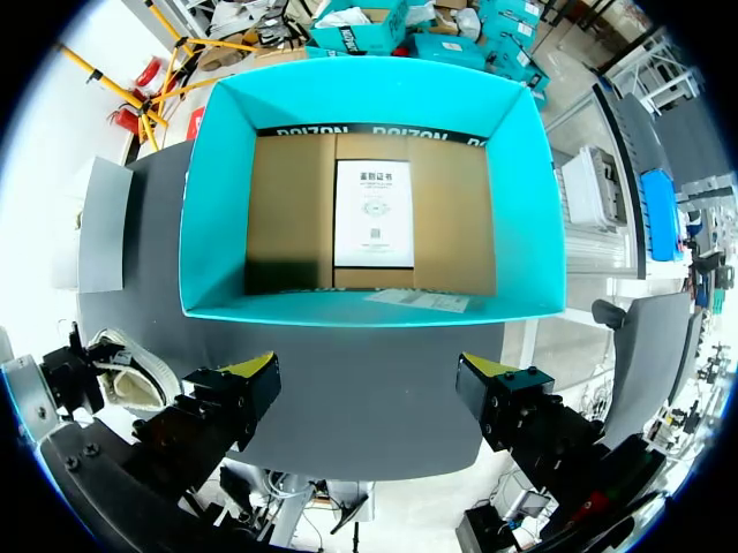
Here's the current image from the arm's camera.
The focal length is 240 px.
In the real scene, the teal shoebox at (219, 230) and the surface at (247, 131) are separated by 170 mm, point to point.
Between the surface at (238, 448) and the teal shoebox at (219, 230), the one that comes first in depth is the surface at (238, 448).
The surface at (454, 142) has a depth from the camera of 342 mm.
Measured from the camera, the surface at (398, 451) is 356 mm away.
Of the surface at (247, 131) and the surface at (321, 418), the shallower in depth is the surface at (247, 131).
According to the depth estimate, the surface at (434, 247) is 348 mm from the camera.
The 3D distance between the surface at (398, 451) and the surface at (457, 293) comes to 305 mm.
